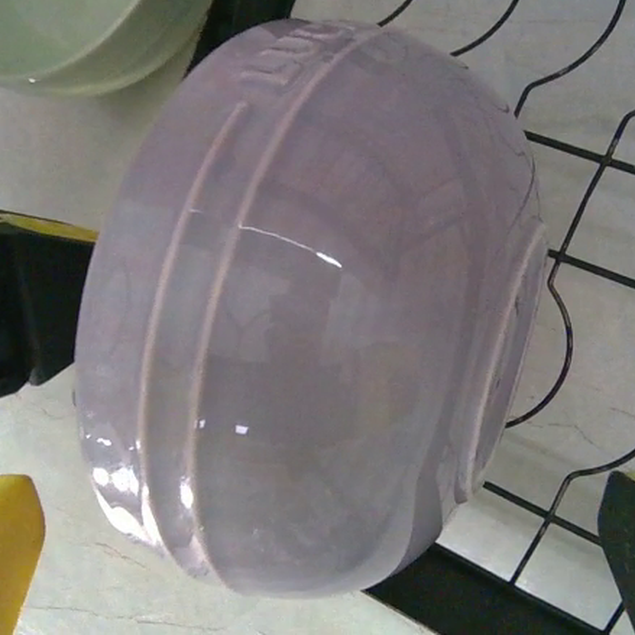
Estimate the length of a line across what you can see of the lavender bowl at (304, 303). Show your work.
Physical span ≈ 11.9 cm
Edges: (234, 589), (381, 28)
Span in the image = √((381 - 234)² + (589 - 28)²) = 580 px
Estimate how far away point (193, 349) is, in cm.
9.3
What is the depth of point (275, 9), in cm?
24.4
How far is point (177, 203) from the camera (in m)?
0.097
